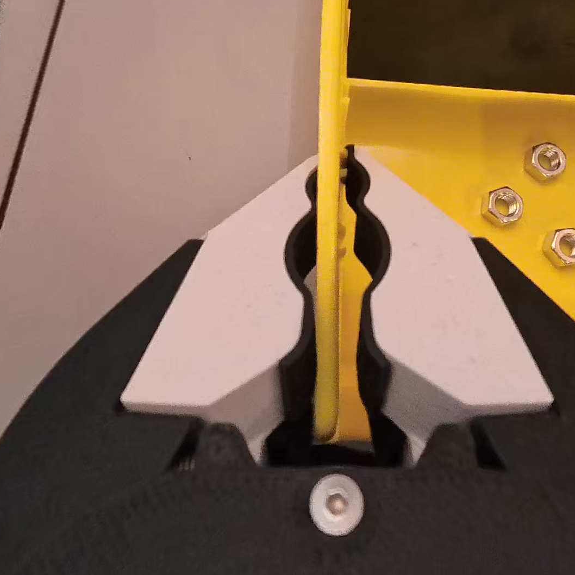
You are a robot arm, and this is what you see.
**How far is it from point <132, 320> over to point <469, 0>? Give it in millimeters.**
150 mm

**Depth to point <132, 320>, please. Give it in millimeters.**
83 mm

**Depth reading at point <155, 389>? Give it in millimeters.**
73 mm

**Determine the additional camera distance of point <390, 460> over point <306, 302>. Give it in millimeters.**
99 mm

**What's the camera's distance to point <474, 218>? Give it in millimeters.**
192 mm

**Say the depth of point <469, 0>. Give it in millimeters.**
133 mm

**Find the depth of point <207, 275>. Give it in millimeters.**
89 mm

